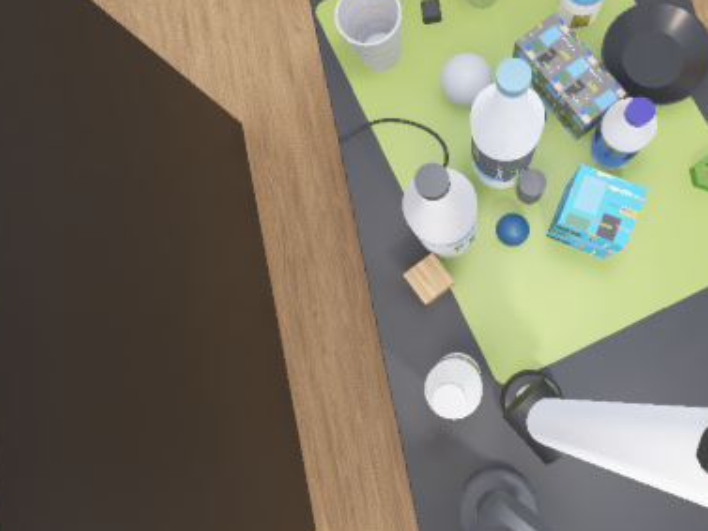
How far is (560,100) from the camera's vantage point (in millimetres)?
747

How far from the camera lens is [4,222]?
2.271ft

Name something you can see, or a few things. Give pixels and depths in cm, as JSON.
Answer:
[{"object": "bottle", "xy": [622, 132], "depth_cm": 67.1}, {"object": "cube", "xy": [429, 278], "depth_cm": 77.7}]

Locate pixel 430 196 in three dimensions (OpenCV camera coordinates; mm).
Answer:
(65, -59, 527)

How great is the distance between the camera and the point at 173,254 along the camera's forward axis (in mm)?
1053

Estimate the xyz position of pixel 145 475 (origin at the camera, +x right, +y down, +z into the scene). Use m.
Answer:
(-0.255, 0.259, 0.848)

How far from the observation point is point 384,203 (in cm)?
84.3

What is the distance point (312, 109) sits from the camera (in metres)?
1.530

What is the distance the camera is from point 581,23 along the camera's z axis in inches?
31.19

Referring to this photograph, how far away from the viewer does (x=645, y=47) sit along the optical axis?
787 millimetres

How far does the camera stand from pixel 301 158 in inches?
60.05
